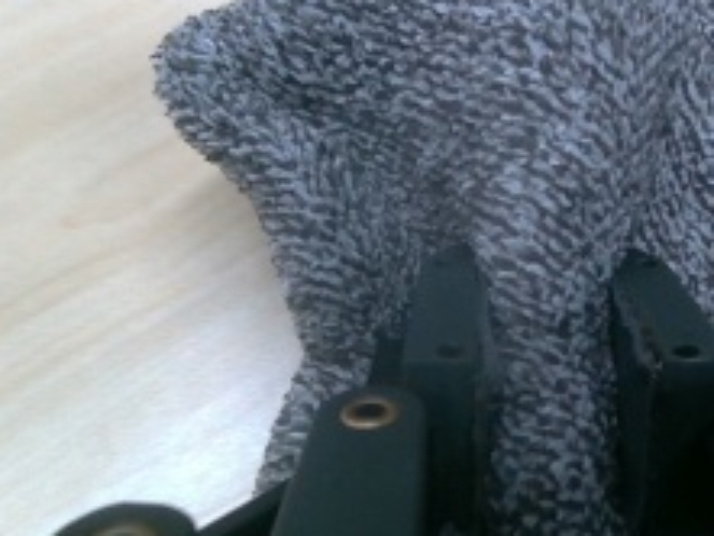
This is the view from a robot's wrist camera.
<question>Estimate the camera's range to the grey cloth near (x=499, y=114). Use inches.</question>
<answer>approximately 3 in</answer>
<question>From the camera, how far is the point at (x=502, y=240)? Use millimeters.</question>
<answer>approximately 87 mm</answer>
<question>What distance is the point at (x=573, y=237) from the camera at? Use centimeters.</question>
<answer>approximately 9 cm</answer>
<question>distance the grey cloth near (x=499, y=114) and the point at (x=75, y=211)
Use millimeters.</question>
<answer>approximately 94 mm</answer>
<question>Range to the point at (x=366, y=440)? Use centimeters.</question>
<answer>approximately 7 cm</answer>
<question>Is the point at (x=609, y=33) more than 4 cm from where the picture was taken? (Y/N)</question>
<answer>Y</answer>
